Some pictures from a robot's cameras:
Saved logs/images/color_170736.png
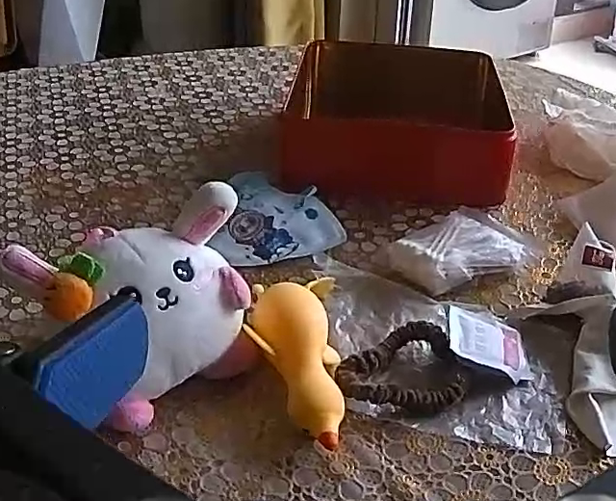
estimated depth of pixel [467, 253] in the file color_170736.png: 18.1 in
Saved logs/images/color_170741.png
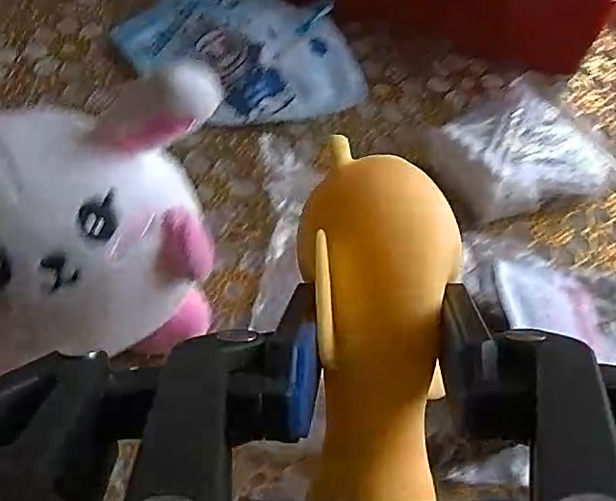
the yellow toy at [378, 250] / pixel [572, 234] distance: 8.4 in
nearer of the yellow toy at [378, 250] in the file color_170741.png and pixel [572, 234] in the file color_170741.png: the yellow toy at [378, 250] in the file color_170741.png
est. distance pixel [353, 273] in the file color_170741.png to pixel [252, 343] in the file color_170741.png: 1.4 in
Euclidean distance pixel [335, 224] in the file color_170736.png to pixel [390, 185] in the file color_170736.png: 2.5 in
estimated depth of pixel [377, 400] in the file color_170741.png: 5.2 in
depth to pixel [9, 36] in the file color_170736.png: 65.5 in
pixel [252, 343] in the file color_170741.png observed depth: 3.9 in
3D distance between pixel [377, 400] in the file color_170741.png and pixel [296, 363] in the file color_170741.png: 1.4 in
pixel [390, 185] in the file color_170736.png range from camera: 21.5 in
